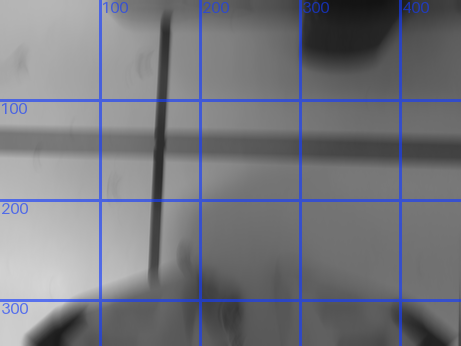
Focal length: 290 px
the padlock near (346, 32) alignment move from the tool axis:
2.8 cm to the right, 7.3 cm up
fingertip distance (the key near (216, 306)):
1.3 cm
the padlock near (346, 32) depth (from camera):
7.4 cm
